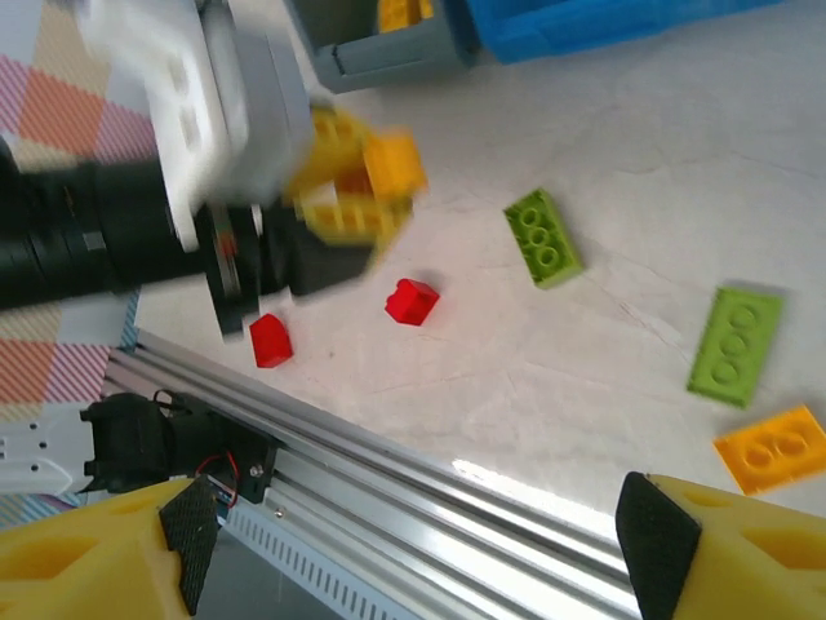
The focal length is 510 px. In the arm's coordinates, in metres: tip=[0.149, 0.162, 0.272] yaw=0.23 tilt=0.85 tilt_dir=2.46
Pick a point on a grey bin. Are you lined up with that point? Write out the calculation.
Grey bin: at (354, 57)
Where the gripper would land if it went straight down: (664, 431)
Error right in the image ≈ -0.203 m
Error up in the image ≈ 0.308 m
Image right, in the arm's axes = (cos(yaw), sin(yaw)) = (cos(0.23), sin(0.23)) = (0.974, 0.228)
Image up, in the arm's axes = (-sin(yaw), cos(yaw)) = (-0.228, 0.974)
Move = error right × image right + error up × image up = -0.203 × (0.974, 0.228) + 0.308 × (-0.228, 0.974) = (-0.268, 0.254) m
Goal = tip + move = (0.149, 0.162) + (-0.268, 0.254) = (-0.119, 0.416) m
Length of the move = √((-0.268)² + 0.254²) = 0.369 m
Lined up (within 0.02 m)? 0.369 ≥ 0.02, so no
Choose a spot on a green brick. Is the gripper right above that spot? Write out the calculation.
Green brick: at (744, 317)
Where the gripper would land if it went straight down: (664, 431)
Error right in the image ≈ 0.048 m
Error up in the image ≈ 0.064 m
Image right, in the arm's axes = (cos(yaw), sin(yaw)) = (cos(0.23), sin(0.23)) = (0.974, 0.228)
Image up, in the arm's axes = (-sin(yaw), cos(yaw)) = (-0.228, 0.974)
Move = error right × image right + error up × image up = 0.048 × (0.974, 0.228) + 0.064 × (-0.228, 0.974) = (0.032, 0.073) m
Goal = tip + move = (0.149, 0.162) + (0.032, 0.073) = (0.181, 0.235) m
Length of the move = √(0.032² + 0.073²) = 0.080 m
Lined up (within 0.02 m)? 0.080 ≥ 0.02, so no
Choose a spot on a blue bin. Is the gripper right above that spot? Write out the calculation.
Blue bin: at (518, 29)
Where the gripper would land if it went straight down: (664, 431)
Error right in the image ≈ -0.056 m
Error up in the image ≈ 0.265 m
Image right, in the arm's axes = (cos(yaw), sin(yaw)) = (cos(0.23), sin(0.23)) = (0.974, 0.228)
Image up, in the arm's axes = (-sin(yaw), cos(yaw)) = (-0.228, 0.974)
Move = error right × image right + error up × image up = -0.056 × (0.974, 0.228) + 0.265 × (-0.228, 0.974) = (-0.115, 0.245) m
Goal = tip + move = (0.149, 0.162) + (-0.115, 0.245) = (0.034, 0.407) m
Length of the move = √((-0.115)² + 0.245²) = 0.271 m
Lined up (within 0.02 m)? 0.271 ≥ 0.02, so no
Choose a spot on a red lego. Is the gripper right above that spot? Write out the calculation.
Red lego: at (414, 297)
Where the gripper would land if it went straight down: (664, 431)
Error right in the image ≈ -0.163 m
Error up in the image ≈ 0.099 m
Image right, in the arm's axes = (cos(yaw), sin(yaw)) = (cos(0.23), sin(0.23)) = (0.974, 0.228)
Image up, in the arm's axes = (-sin(yaw), cos(yaw)) = (-0.228, 0.974)
Move = error right × image right + error up × image up = -0.163 × (0.974, 0.228) + 0.099 × (-0.228, 0.974) = (-0.181, 0.059) m
Goal = tip + move = (0.149, 0.162) + (-0.181, 0.059) = (-0.032, 0.221) m
Length of the move = √((-0.181)² + 0.059²) = 0.190 m
Lined up (within 0.02 m)? 0.190 ≥ 0.02, so no
